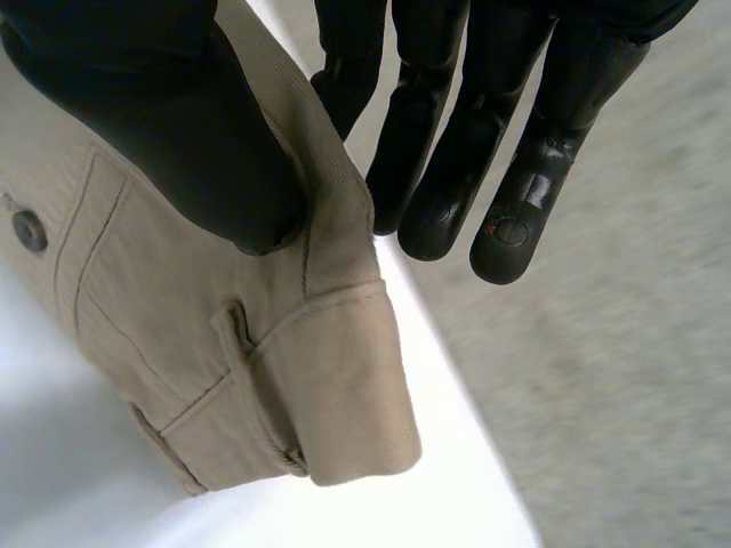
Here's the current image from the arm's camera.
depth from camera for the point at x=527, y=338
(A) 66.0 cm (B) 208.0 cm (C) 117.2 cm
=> A
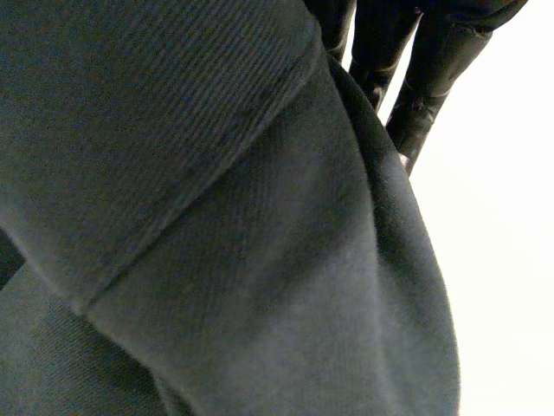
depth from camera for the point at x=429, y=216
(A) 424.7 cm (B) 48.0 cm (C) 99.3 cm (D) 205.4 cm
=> B
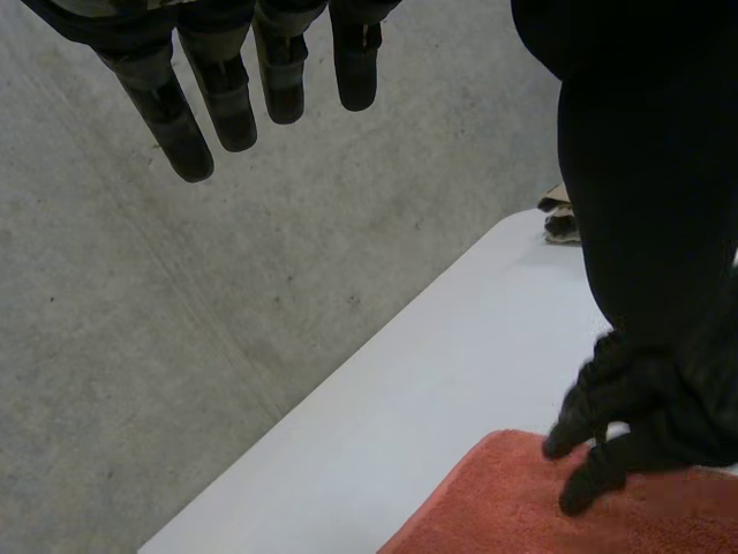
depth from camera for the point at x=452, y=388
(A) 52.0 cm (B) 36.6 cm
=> A
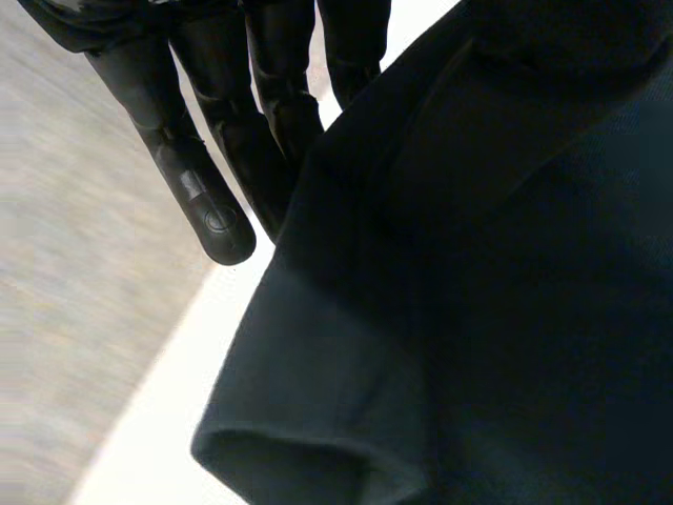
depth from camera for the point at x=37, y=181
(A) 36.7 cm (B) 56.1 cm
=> B
